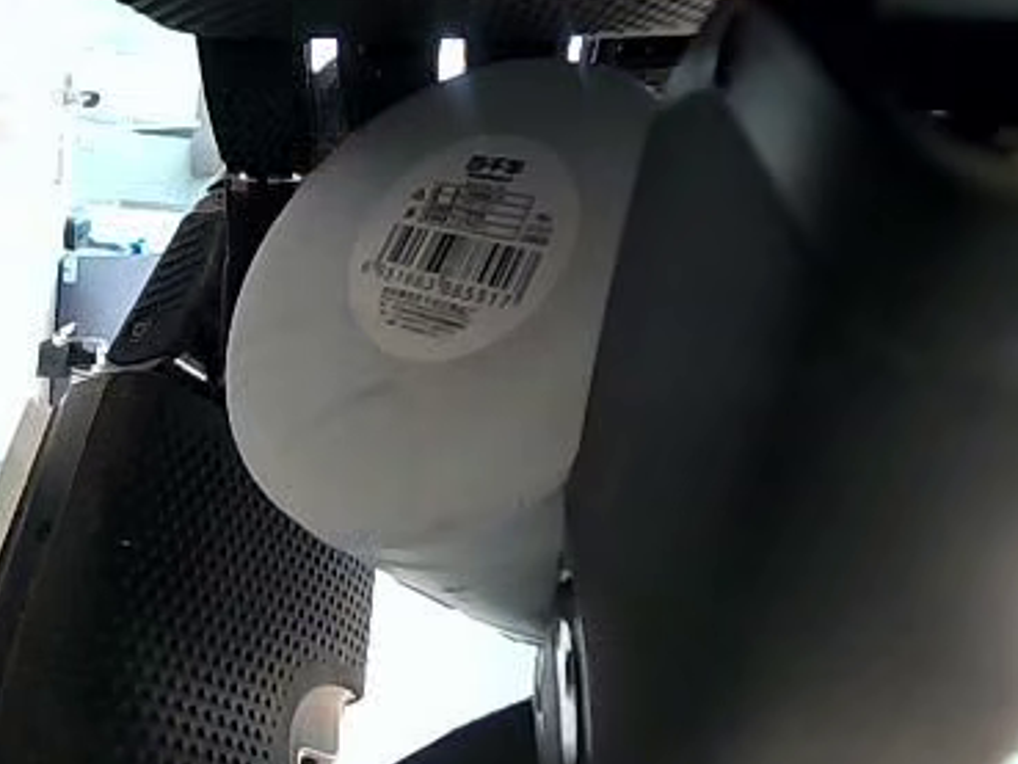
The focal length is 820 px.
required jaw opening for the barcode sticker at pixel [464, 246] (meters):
0.027
